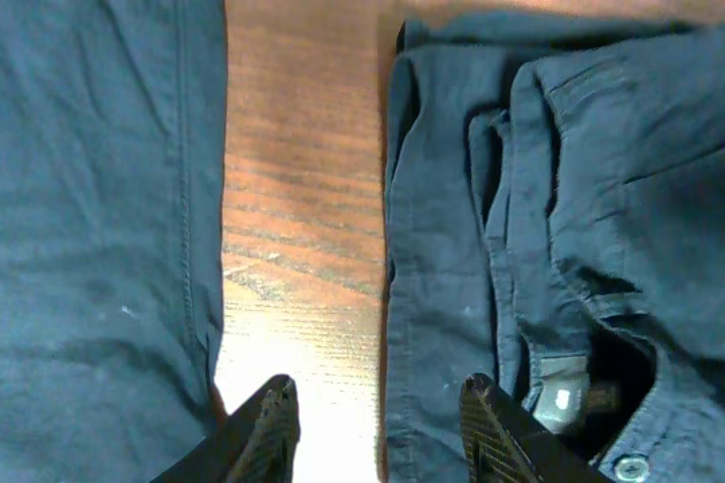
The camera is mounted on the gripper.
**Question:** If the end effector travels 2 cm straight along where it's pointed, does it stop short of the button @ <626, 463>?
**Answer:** yes

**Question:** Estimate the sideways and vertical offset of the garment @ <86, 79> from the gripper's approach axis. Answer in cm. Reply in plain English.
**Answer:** In the tool frame, pointing the fingers straight at the garment @ <86, 79> calls for a shift of 12.3 cm left and 5.4 cm up.

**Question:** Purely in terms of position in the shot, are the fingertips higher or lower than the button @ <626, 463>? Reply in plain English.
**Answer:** In the shot, the fingertips appear higher than the button @ <626, 463>.

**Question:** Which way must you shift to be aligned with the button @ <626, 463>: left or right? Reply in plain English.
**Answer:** My answer: right.

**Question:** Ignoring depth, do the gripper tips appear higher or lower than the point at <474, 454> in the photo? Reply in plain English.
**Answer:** In the photo, the gripper tips appear higher than the point at <474, 454>.

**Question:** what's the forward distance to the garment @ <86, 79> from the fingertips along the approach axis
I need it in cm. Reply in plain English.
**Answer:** 12.2 cm more.

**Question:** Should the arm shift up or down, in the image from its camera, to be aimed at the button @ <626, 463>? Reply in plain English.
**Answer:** It has to go down to point at the button @ <626, 463>.

